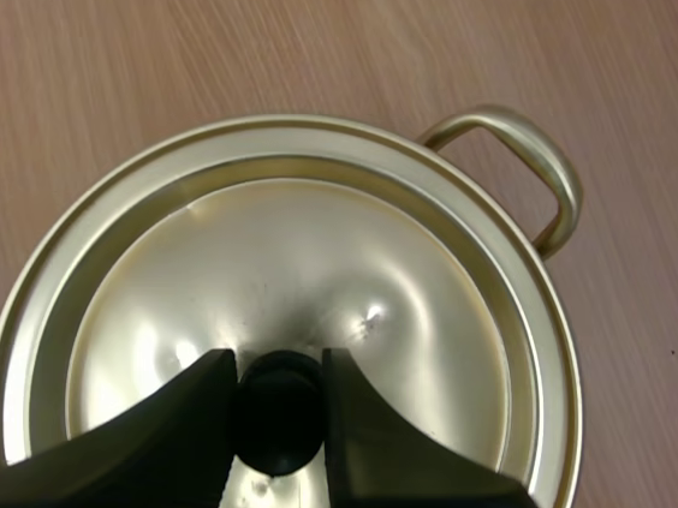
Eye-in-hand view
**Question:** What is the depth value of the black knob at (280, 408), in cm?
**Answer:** Depth: 11.3 cm.

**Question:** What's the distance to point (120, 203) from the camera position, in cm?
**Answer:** Roughly 14.3 cm from the viewpoint.

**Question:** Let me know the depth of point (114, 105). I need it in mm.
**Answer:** 219 mm or so.

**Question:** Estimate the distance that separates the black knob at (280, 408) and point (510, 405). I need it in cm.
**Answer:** 7.3 cm

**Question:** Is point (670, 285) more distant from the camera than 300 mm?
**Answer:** no

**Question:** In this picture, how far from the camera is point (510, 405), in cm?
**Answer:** Looks like 14.3 cm.

